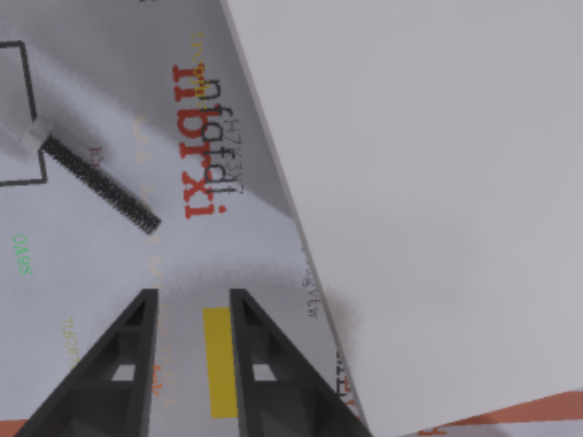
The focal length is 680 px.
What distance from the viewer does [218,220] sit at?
0.186m

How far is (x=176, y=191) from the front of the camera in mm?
181

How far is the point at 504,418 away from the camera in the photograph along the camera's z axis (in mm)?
221

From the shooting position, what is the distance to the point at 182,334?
19.8 centimetres

